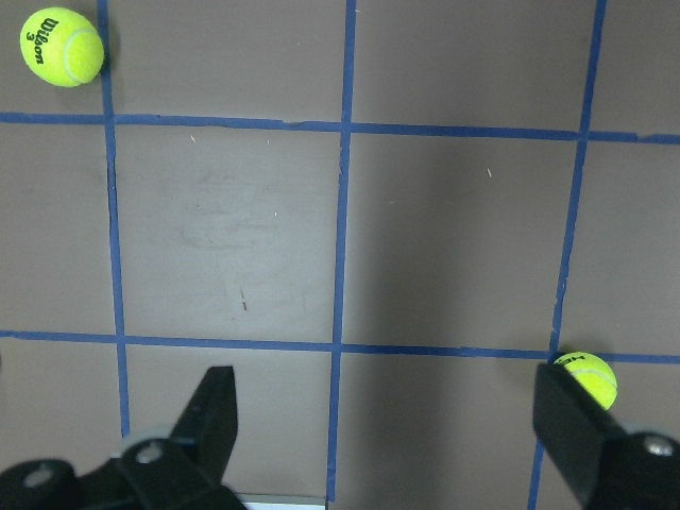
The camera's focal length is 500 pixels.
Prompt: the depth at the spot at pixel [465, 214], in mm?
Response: 521 millimetres

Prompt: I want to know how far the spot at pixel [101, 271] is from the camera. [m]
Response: 0.537 metres

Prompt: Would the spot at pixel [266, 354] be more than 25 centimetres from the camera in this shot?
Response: yes

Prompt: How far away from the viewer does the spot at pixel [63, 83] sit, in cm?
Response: 45.6 centimetres

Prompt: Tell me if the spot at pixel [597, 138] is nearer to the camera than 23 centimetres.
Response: no

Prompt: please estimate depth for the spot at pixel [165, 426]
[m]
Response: 0.574 metres

